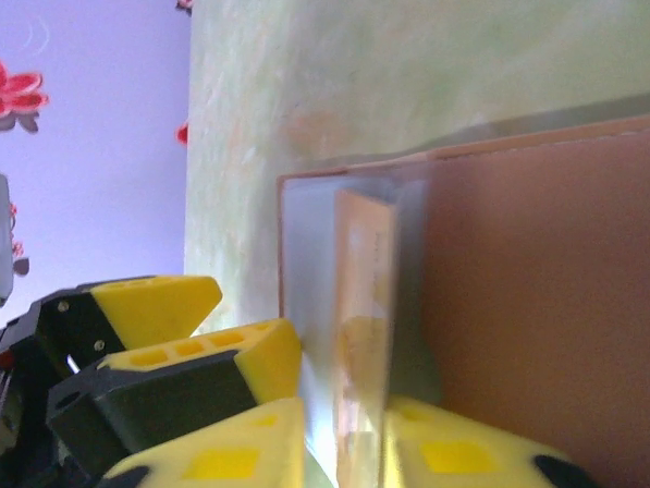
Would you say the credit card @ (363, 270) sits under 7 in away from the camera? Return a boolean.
True
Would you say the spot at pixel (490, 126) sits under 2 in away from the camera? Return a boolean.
False
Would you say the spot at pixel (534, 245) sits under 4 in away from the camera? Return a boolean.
True
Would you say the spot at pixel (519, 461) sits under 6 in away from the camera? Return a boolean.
True
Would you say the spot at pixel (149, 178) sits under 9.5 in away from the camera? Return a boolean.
False
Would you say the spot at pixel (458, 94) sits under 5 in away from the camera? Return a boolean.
True
